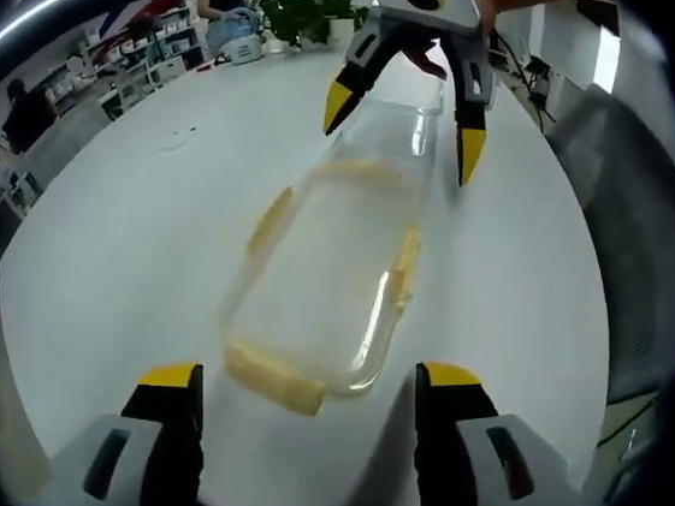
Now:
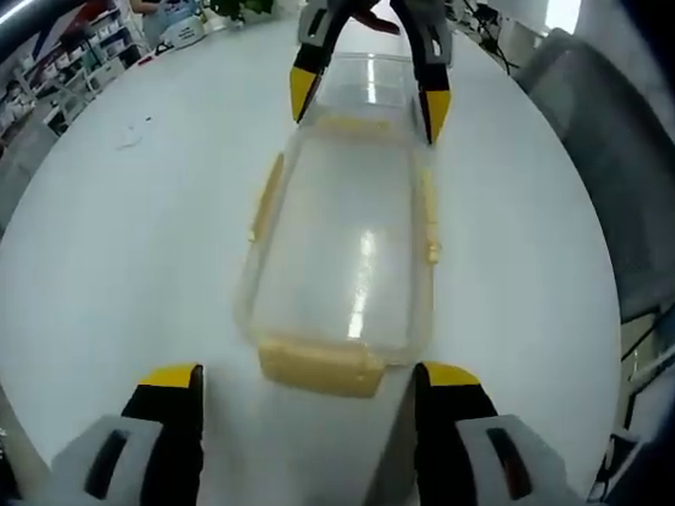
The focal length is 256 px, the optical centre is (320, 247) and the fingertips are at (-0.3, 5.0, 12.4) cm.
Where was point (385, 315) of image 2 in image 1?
[348, 348]
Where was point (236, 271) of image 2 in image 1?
[225, 285]
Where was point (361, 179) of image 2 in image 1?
[362, 223]
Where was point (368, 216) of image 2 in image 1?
[360, 259]
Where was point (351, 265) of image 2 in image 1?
[331, 300]
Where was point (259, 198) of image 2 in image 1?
[258, 223]
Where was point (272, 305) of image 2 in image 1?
[250, 320]
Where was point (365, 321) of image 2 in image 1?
[329, 349]
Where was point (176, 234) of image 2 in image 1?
[188, 241]
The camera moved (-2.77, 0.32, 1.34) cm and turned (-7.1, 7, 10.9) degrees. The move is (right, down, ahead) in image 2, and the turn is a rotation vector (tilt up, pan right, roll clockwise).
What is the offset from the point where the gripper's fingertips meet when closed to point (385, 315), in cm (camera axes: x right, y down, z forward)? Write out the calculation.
Match in image 1: (348, 348)
Lens distortion: small
Corrected for the turn = (348, 348) rotated by (7.1, -7, -10.9) degrees = (331, 308)
Disparity in x = 331 - 385 = -54 px
Pixels from centre = 331 - 320 = 11 px
Depth = (focal length * move right - pixels from centre * move ahead) / disparity = (256 * (-2.77) - 11 * 1.34) / (-54) = (-709.12 - 14.74) / (-54) = -723.86 / (-54) = 13.4 cm
Right of the camera ≈ 3.6 cm
Down from the camera ≈ 3.8 cm
Offset = (right, down, depth) - fingertips = (3.6, 3.8, 13.4) - (-0.3, 5.0, 12.4) = (3.9, -1.2, 1.0) cm
If I closed now, would that point be between the fingertips? maybe
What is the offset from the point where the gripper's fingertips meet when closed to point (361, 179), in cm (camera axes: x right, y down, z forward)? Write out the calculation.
Match in image 1: (362, 223)
Lens distortion: small
Corrected for the turn = (362, 223) rotated by (7.1, -7, -10.9) degrees = (323, 186)
Disparity in x = 323 - 361 = -38 px
Pixels from centre = 323 - 320 = 3 px
Depth = (focal length * move right - pixels from centre * move ahead) / disparity = (256 * (-2.77) - 3 * 1.34) / (-38) = (-709.12 - 4.02) / (-38) = -713.14 / (-38) = 18.8 cm
Right of the camera = (x - centre x) * depth / focal length = (361 - 320) * 18.8 / 256 = 3.0 cm
Down from the camera = (y - centre y) * depth / focal length = (179 - 247) * 18.8 / 256 = -5.0 cm
Offset = (right, down, depth) - fingertips = (3.0, -5.0, 18.8) - (-0.3, 5.0, 12.4) = (3.3, -10.0, 6.4) cm
If I closed now, would that point be between the fingertips? no
